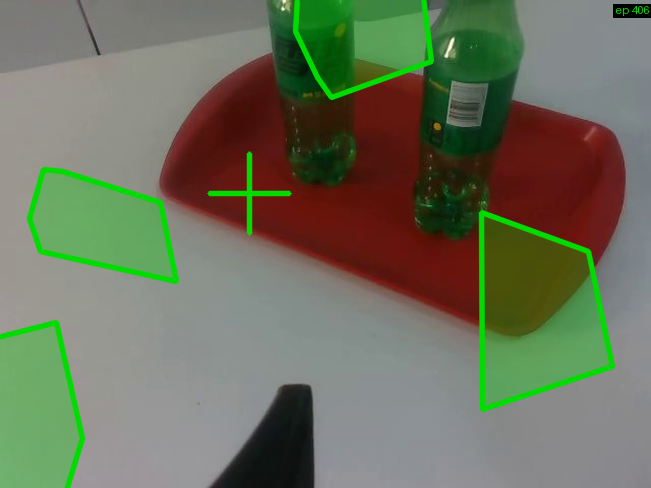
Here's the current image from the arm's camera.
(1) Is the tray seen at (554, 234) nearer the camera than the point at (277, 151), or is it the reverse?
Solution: tray seen at (554, 234)
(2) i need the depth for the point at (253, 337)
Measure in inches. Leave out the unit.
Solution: 18.1
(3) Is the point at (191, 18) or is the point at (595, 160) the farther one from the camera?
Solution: point at (191, 18)
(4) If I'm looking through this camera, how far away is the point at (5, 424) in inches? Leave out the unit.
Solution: 16.7
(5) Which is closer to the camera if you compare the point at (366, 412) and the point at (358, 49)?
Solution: point at (366, 412)
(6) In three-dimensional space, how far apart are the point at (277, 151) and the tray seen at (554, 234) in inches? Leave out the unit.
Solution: 10.2
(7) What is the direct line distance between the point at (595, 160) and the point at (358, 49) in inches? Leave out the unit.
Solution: 11.3
